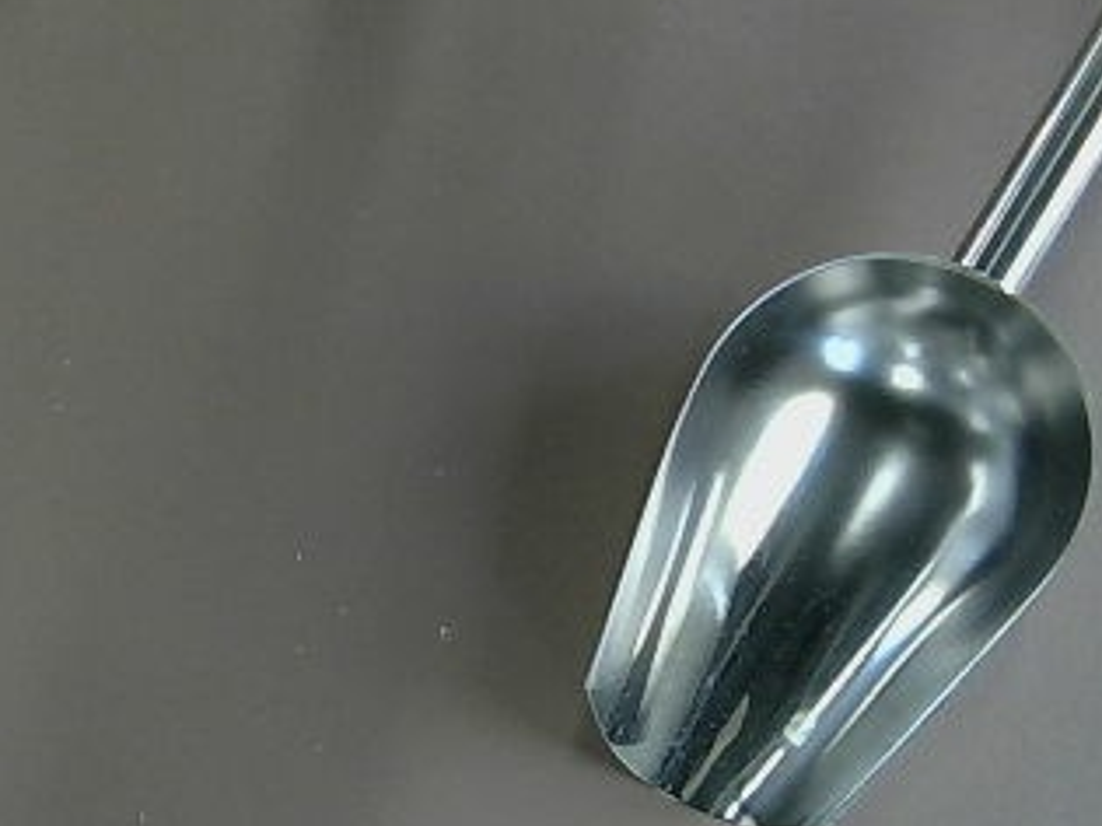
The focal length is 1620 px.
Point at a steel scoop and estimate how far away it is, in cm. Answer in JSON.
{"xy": [848, 544], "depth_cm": 40.7}
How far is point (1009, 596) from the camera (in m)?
0.399
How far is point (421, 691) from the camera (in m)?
0.430
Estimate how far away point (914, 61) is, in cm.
44.3
